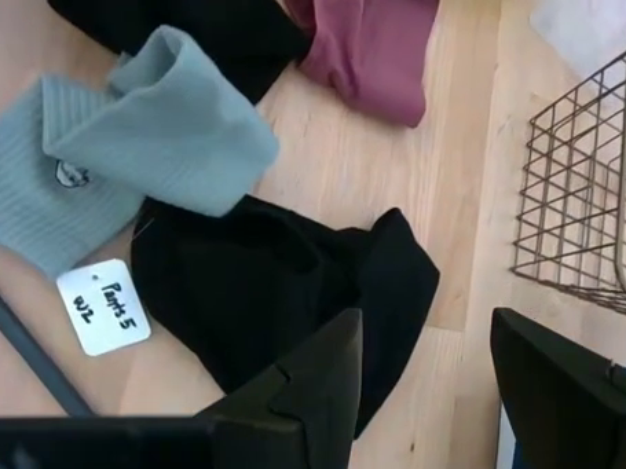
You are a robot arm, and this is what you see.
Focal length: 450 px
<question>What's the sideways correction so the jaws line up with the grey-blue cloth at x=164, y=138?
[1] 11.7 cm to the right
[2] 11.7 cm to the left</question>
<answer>2</answer>
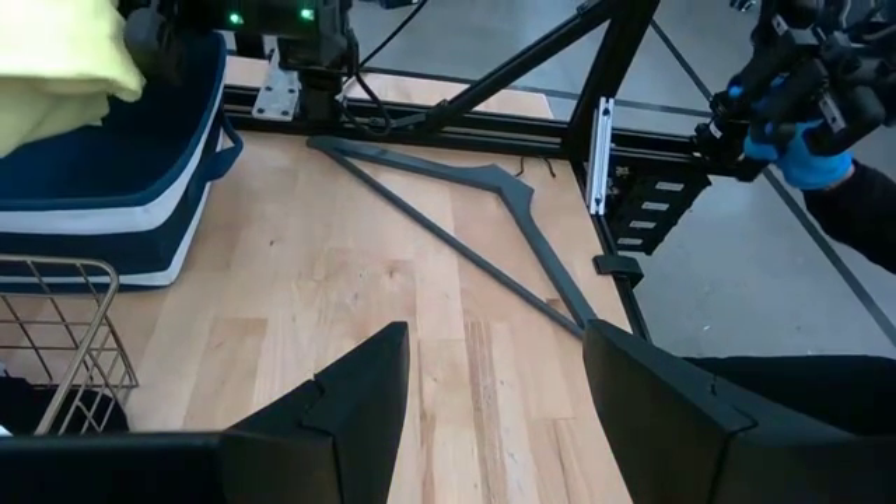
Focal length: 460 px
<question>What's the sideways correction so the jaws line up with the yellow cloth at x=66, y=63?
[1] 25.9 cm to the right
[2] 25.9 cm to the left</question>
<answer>2</answer>
